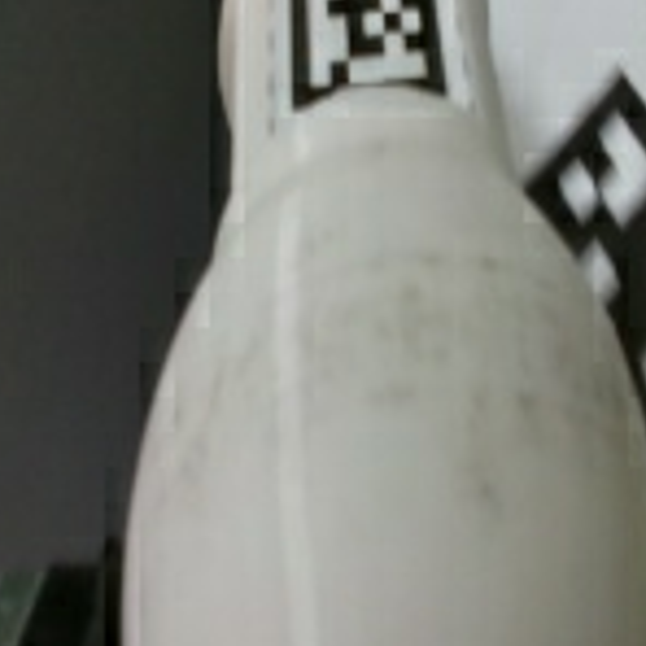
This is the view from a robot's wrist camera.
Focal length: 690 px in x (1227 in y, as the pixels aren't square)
Operator: what is distance of the point at (93, 93) to the camera
Use centimetres. Number only.
Robot: 18
Operator: How far does the camera sit from the point at (595, 189) (centimetres)? Number only.
Robot: 15
Operator: I want to know how far the point at (630, 154) is from the camera. Use centimetres. Number only.
Robot: 15
